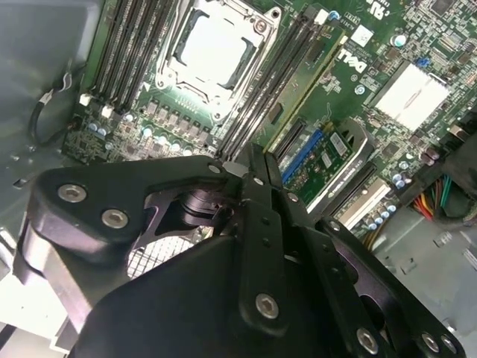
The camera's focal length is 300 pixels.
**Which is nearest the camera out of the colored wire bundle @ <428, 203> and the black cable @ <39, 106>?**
black cable

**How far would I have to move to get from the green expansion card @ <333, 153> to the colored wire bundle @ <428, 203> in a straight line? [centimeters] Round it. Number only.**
11

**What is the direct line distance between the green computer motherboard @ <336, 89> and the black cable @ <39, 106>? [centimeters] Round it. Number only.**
24

